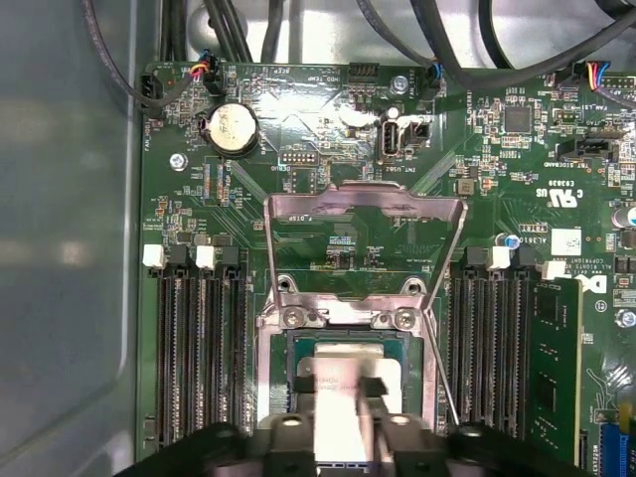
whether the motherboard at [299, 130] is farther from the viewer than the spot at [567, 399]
Yes.
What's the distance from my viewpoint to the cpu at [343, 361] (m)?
0.157 metres.
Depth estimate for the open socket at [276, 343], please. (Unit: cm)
16.9 centimetres.
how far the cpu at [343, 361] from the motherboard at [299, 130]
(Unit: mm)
99 millimetres.
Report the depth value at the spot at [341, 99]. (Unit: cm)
17.1 centimetres.
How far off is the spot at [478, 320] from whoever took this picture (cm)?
16.8 centimetres.
